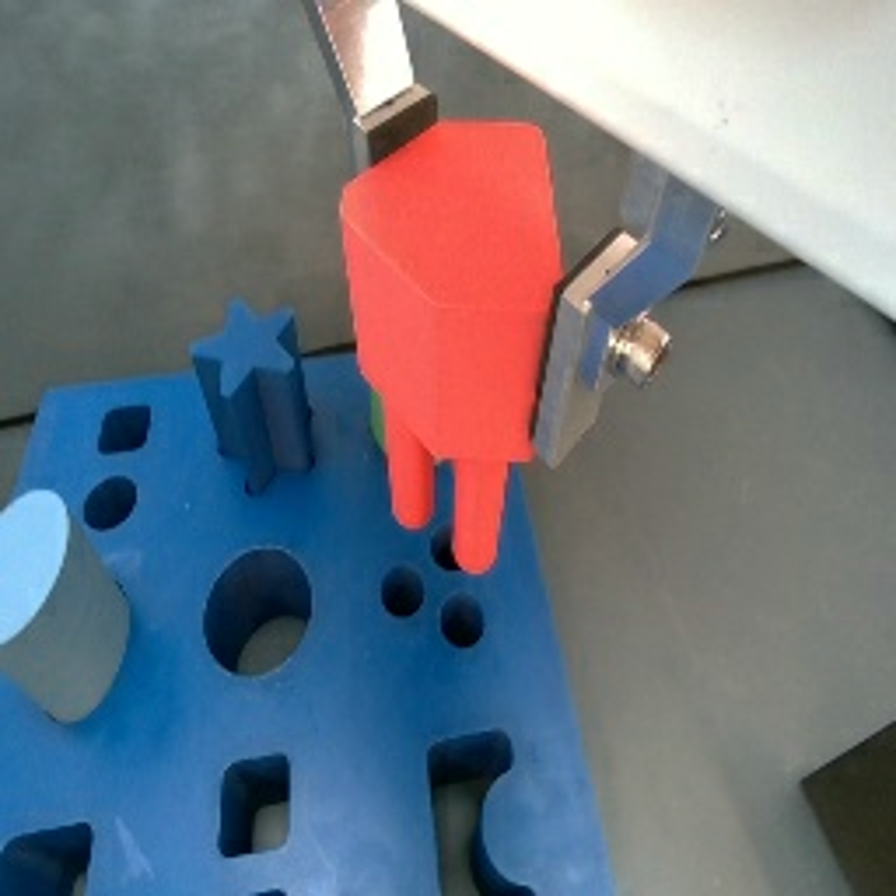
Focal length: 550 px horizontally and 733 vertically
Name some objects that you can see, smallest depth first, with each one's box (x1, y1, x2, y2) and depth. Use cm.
light blue cylinder: [0, 490, 130, 721], 17.6 cm
blue board with holes: [0, 357, 612, 896], 20.4 cm
blue star-shaped block: [192, 298, 312, 494], 21.8 cm

